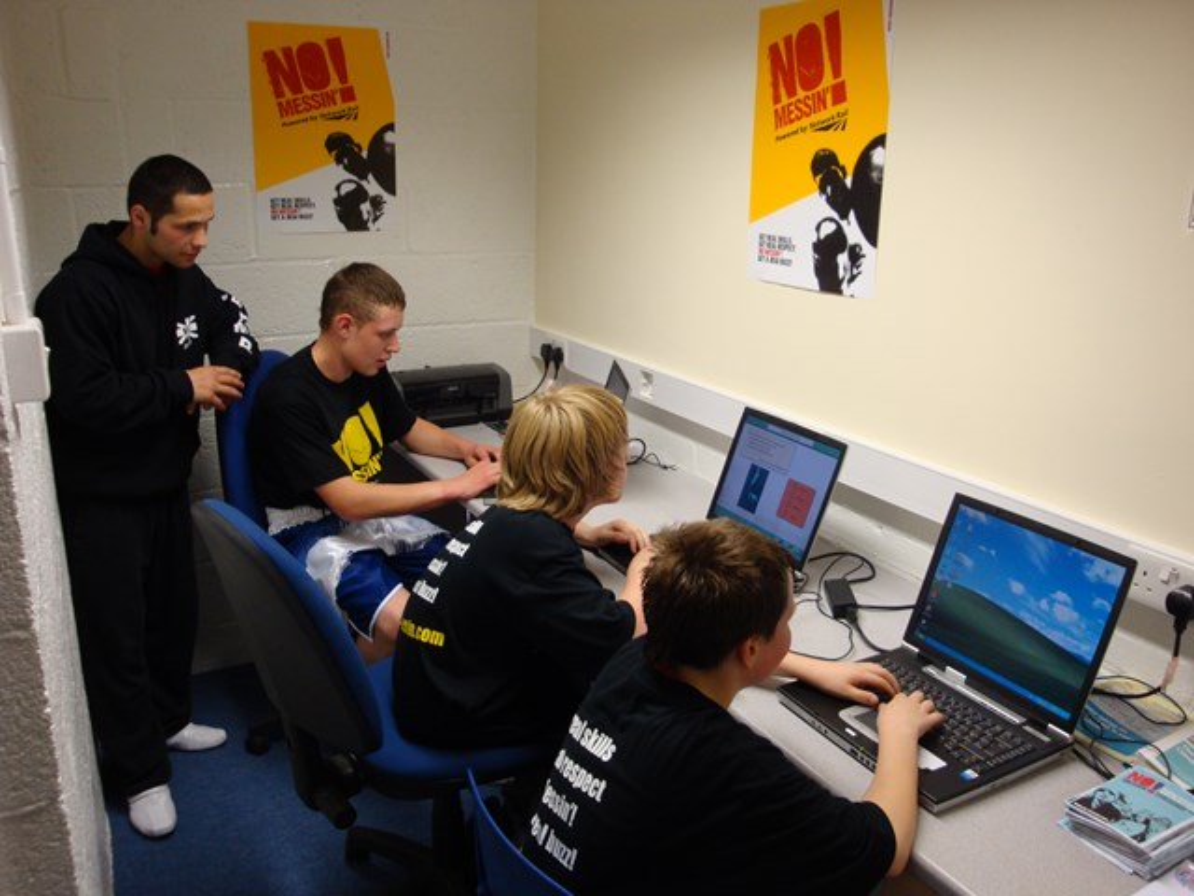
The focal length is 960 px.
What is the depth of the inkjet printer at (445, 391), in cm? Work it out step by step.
Endpoints: (404, 399), (512, 387)
True size ≈ 33.5 cm
Size in the image = √((512 - 404)² + (399 - 387)²) = 109 px
Depth = focal length × true size / size in the image = 960 × 33.5 / 109 = 295.0 cm
